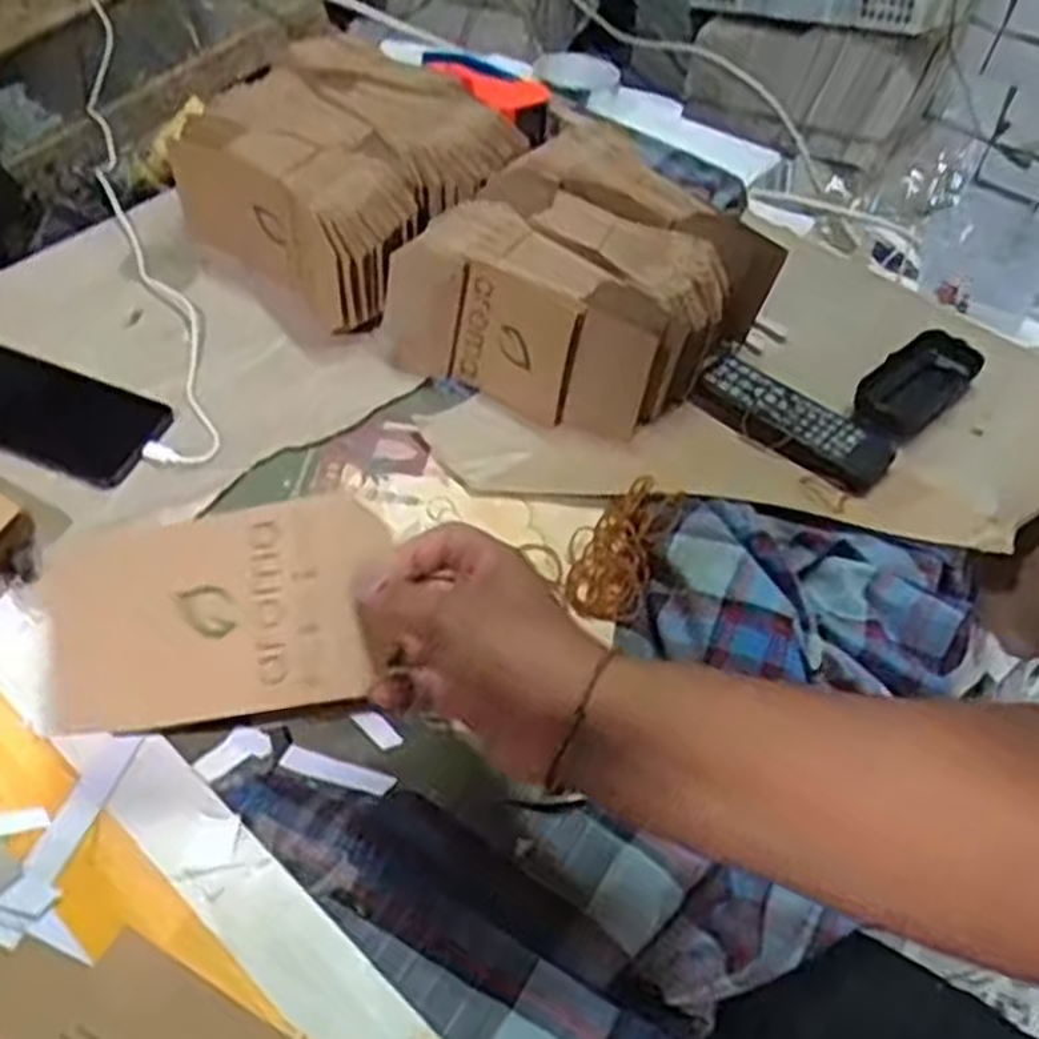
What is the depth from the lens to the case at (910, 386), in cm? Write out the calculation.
Edges: (865, 428), (964, 340)
Actual size across the view ~ 9.6 cm
Apparent size = sqrt((964 - 865)**2 + (428 - 340)**2) = 132 px
Focal length ~ 1050 px
Depth = focal length * actual size / apparent size = 1050 * 9.6 / 132 = 76.4 cm
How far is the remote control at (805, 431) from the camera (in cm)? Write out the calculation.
Edges: (702, 372), (884, 477)
Actual size across the view ~ 14.6 cm
Apparent size = sqrt((884 - 702)**2 + (477 - 372)**2) = 210 px
Depth = focal length * actual size / apparent size = 1050 * 14.6 / 210 = 73.0 cm
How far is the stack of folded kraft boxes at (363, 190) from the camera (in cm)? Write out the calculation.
Edges: (446, 75), (267, 280)
Actual size across the view ~ 21.3 cm
Apparent size = sqrt((446 - 267)**2 + (280 - 75)**2) = 272 px
Depth = focal length * actual size / apparent size = 1050 * 21.3 / 272 = 82.2 cm
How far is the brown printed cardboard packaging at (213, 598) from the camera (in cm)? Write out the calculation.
Edges: (38, 592), (391, 542)
Actual size across the view ~ 17.4 cm
Apparent size = sqrt((391 - 38)**2 + (592 - 542)**2) = 357 px
Depth = focal length * actual size / apparent size = 1050 * 17.4 / 357 = 51.2 cm
